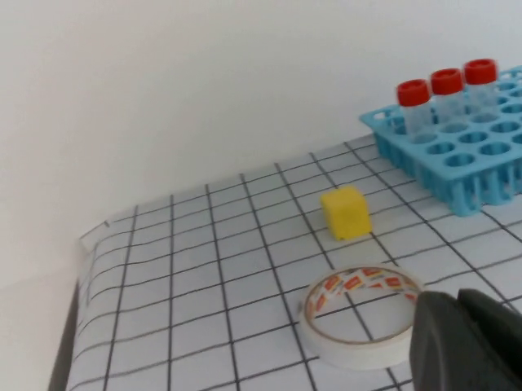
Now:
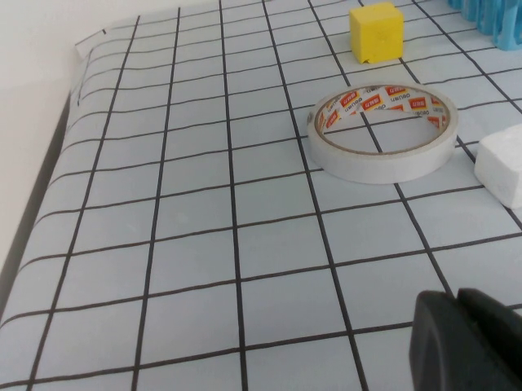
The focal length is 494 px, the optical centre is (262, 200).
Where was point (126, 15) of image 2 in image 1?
[126, 206]
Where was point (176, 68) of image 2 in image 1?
[174, 258]
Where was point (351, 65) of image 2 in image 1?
[329, 242]
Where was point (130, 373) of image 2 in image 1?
out of view
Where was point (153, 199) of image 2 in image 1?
out of view
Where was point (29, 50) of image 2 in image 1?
[36, 246]
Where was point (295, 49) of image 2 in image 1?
[278, 229]
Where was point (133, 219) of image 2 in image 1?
out of view
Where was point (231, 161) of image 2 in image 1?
[233, 356]
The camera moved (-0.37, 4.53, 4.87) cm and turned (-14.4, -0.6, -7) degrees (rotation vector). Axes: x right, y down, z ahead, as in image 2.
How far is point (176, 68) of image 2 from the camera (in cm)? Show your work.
Match in image 1: (174, 258)
Lens distortion: small
Without the rotation = (174, 258) rotated by (14.4, 0.6, 7) degrees = (180, 123)
Shift in y = 123 - 68 = 55 px
Pixels from centre = 123 - 200 = -77 px
Depth = (focal length · move down - pixels from centre · move ahead) / shift = (494 · 4.53 - (-77) · 4.87) / 55 = (2237.82 - (-374.99)) / 55 = 2612.81 / 55 = 47.5 cm
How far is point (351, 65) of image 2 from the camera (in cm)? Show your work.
Match in image 1: (329, 242)
Lens distortion: small
Without the rotation = (329, 242) rotated by (14.4, 0.6, 7) degrees = (337, 126)
Shift in y = 126 - 65 = 61 px
Pixels from centre = 126 - 200 = -74 px
Depth = (focal length · move down - pixels from centre · move ahead) / shift = (494 · 4.53 - (-74) · 4.87) / 61 = (2237.82 - (-360.38)) / 61 = 2598.2 / 61 = 42.6 cm
